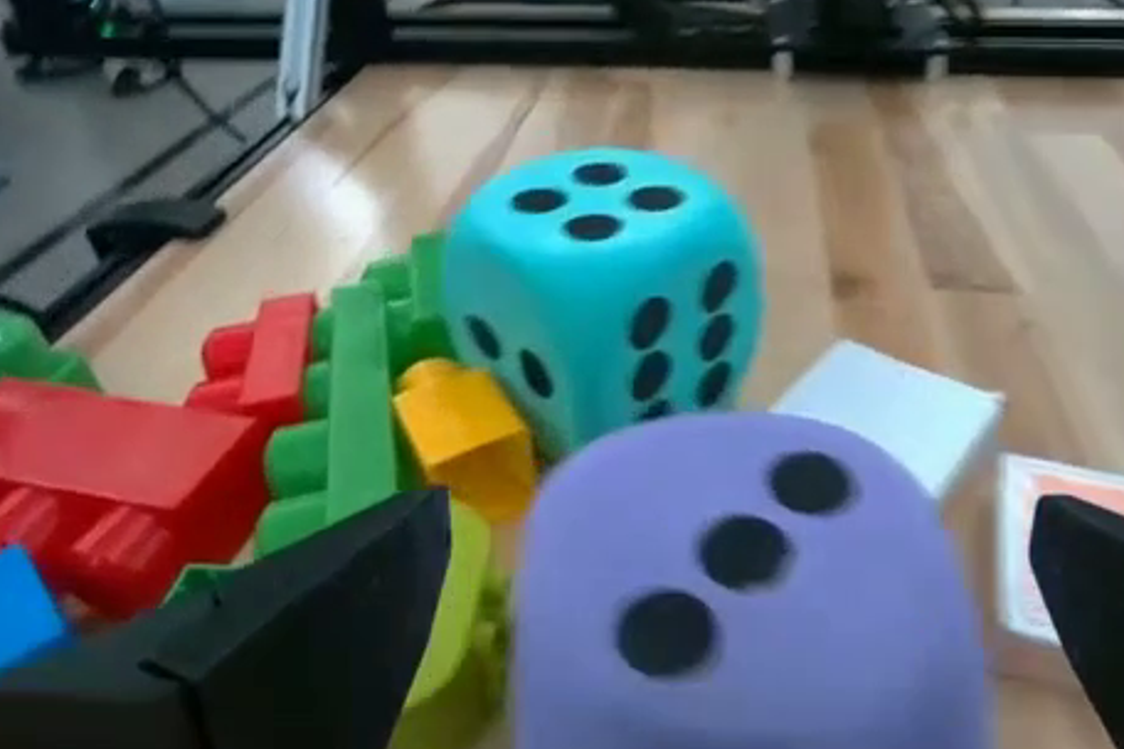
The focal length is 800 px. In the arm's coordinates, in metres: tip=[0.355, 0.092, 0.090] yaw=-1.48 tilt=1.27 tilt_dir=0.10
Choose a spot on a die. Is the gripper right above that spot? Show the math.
Die: pixel (730, 604)
Where the gripper would land: (738, 637)
Gap right in the picture ≈ 0.000 m
Gap up in the picture ≈ 0.006 m
Picture right, in the arm's axes = (cos(yaw), sin(yaw)) = (cos(-1.48), sin(-1.48)) = (0.091, -0.996)
Picture up, in the arm's axes = (-sin(yaw), cos(yaw)) = (0.996, 0.091)
Move = gap right · picture right + gap up · picture up = 0.000 · (0.091, -0.996) + 0.006 · (0.996, 0.091) = (0.006, 0.001) m
Target = tip + move = (0.355, 0.092) + (0.006, 0.001) = (0.361, 0.093) m
Distance to move = √(0.006² + 0.001²) = 0.006 m
Lined up (within 0.02 m)? 0.006 < 0.02, so yes
